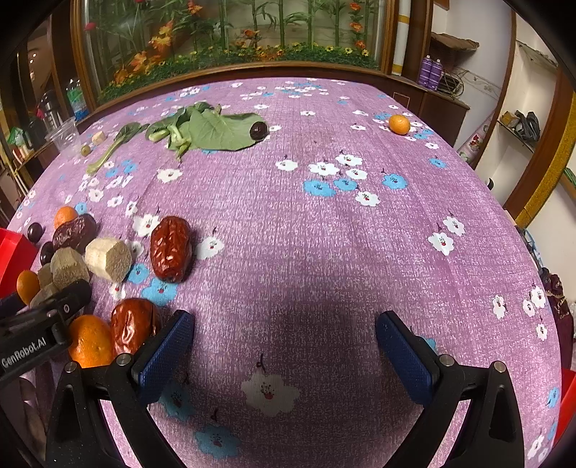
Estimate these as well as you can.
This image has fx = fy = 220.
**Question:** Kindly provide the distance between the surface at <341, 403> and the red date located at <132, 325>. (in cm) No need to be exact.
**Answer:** Around 11 cm.

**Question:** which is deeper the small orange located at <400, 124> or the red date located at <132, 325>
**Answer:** The small orange.

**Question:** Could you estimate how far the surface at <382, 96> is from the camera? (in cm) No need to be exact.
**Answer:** Around 38 cm.

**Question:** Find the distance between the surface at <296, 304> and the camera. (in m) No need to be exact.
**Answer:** Around 0.12 m.

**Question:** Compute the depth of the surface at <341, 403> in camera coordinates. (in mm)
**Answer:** Around 87 mm.

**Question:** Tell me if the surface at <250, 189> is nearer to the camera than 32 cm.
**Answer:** Yes.

